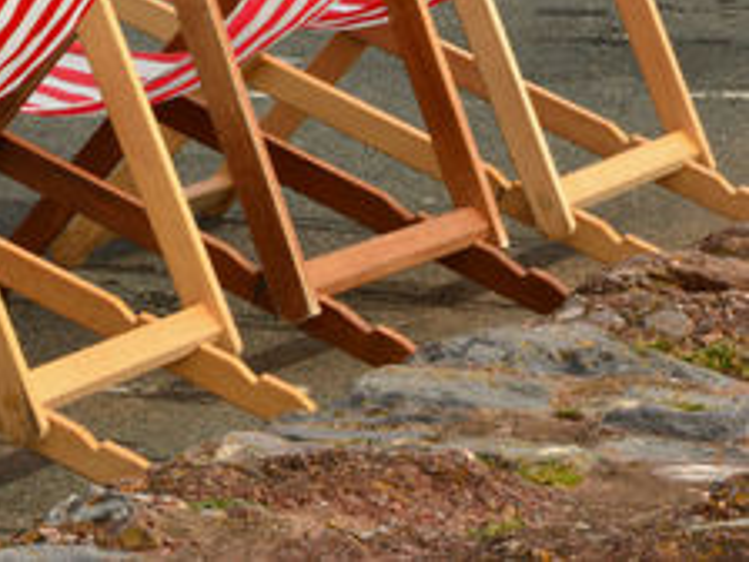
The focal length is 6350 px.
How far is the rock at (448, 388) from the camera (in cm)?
896.5
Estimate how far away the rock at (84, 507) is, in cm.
777.0
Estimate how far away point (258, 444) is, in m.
8.422
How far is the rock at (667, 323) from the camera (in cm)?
964.8
